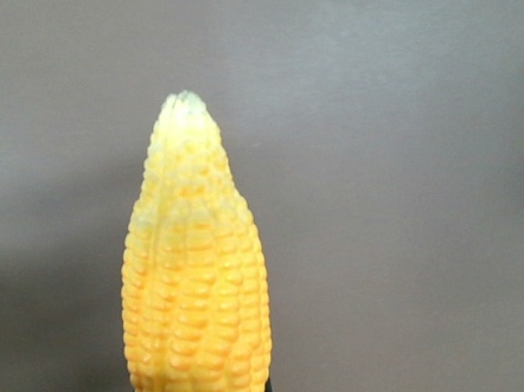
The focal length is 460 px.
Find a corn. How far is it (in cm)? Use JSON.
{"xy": [193, 271], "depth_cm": 11.1}
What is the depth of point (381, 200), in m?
0.39
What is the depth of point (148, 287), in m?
0.12
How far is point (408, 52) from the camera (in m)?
0.36
